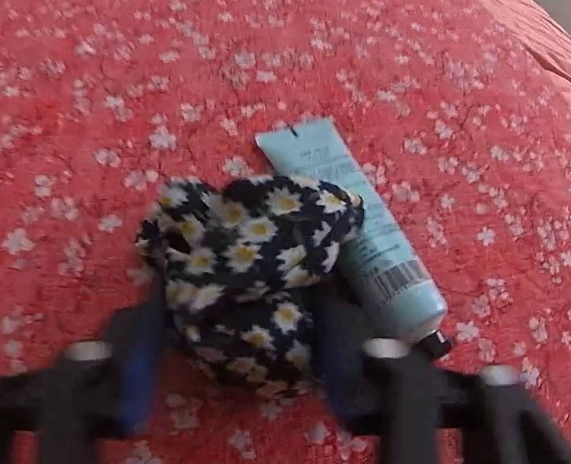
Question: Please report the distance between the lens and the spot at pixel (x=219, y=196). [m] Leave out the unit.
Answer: 0.110

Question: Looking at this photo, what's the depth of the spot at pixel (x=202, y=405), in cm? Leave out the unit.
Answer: 11.4

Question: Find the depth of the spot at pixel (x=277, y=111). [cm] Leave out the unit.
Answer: 18.6

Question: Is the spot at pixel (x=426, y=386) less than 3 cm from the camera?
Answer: Nope.

